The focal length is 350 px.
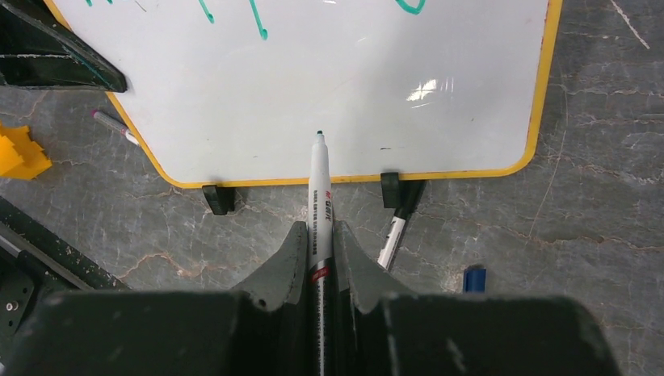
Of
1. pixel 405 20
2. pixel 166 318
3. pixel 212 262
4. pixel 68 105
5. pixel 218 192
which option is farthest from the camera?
pixel 68 105

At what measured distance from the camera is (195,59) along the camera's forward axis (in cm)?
22.9

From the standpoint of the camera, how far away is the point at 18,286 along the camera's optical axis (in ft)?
1.222

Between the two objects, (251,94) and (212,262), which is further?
(212,262)

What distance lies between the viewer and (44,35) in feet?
0.740

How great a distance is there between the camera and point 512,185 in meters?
0.265

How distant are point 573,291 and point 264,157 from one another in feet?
0.807

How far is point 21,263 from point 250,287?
0.455 m

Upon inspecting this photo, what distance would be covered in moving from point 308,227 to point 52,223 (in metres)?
0.392

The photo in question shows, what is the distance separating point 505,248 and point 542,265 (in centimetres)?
2.7

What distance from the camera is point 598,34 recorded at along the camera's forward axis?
25.8 cm

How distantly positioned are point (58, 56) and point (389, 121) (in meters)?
0.231

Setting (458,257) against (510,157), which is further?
(458,257)

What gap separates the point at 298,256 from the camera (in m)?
0.103

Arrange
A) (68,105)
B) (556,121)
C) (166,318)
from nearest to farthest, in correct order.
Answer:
(166,318), (556,121), (68,105)

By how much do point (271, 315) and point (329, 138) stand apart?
210 millimetres

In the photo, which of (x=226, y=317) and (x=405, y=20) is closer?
(x=226, y=317)

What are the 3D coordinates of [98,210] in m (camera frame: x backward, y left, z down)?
(-0.366, 0.249, 0.024)

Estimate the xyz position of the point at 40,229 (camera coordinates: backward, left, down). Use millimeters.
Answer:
(-389, 333, 48)

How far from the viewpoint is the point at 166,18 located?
0.215 m

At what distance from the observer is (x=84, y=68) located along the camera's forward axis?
0.785ft

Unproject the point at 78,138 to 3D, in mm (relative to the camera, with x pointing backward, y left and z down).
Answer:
(-382, 283, -55)

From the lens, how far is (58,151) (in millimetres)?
388
